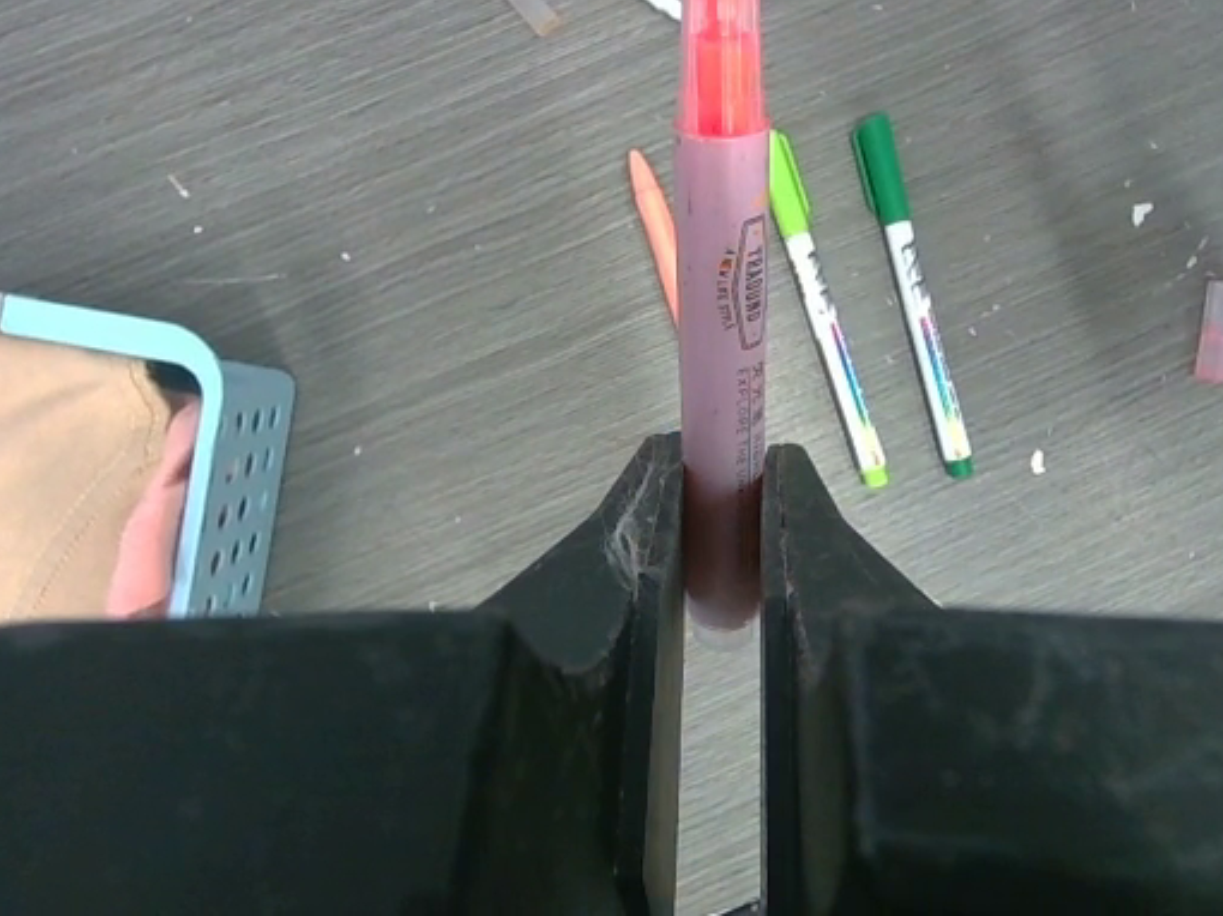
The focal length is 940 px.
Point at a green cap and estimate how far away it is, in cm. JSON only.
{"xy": [874, 142], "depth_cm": 35.4}
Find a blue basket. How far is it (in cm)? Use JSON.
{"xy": [245, 399], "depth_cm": 30.0}
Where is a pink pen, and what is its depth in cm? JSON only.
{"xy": [725, 130], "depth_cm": 10.0}
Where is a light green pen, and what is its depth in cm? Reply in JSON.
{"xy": [787, 197], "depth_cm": 35.2}
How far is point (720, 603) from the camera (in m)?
0.130
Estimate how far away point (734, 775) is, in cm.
35.7
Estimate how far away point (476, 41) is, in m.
0.355
